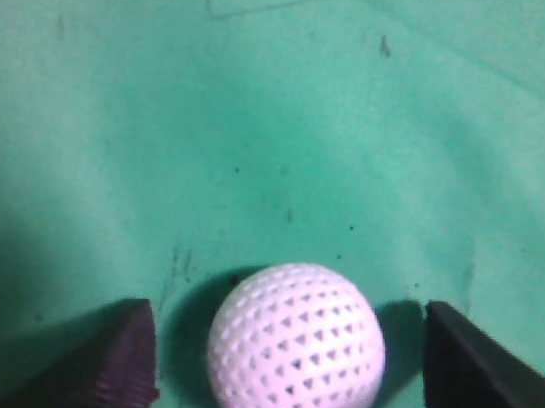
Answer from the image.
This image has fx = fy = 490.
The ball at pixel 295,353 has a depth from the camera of 10.3 centimeters.
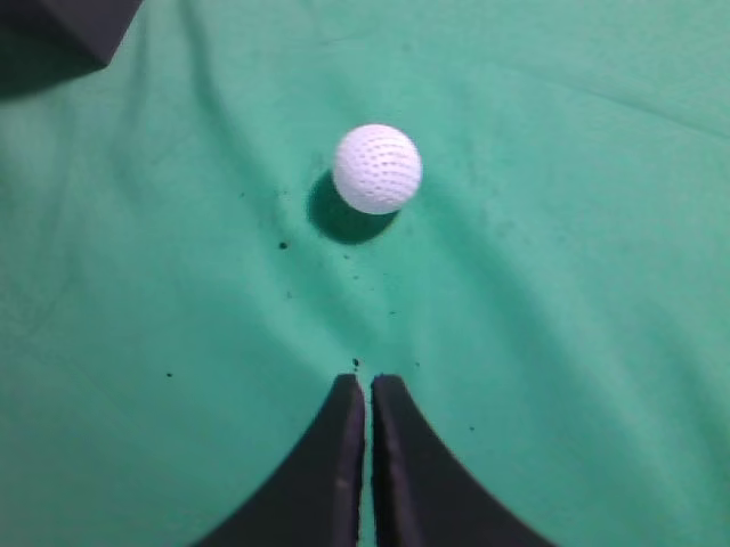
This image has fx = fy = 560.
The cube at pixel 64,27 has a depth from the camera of 26.0 centimeters.
